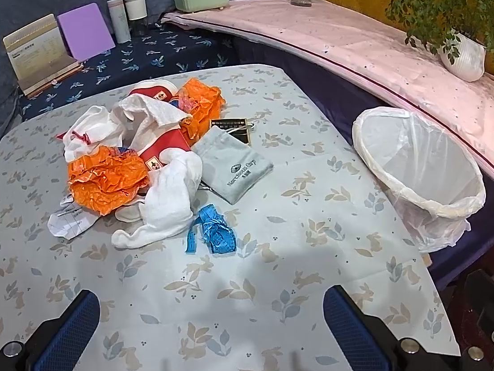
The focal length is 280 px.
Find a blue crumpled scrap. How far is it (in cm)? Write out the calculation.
Location: (215, 229)
Edges: (211, 204), (211, 253)
Span in the image = 253 - 204 = 49 px
True span ≈ 5.2 cm
Distance from the camera = focal length × true span / span in the image = 280 × 5.2 / 49 = 29.7 cm
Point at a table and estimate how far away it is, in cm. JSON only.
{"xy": [208, 321], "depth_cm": 23.0}
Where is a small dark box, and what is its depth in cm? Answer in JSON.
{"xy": [235, 129], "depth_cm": 35.7}
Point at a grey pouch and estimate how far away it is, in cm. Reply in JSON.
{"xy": [237, 171], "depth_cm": 32.0}
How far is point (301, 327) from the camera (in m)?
0.216
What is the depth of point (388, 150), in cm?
44.6
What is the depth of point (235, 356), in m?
0.207
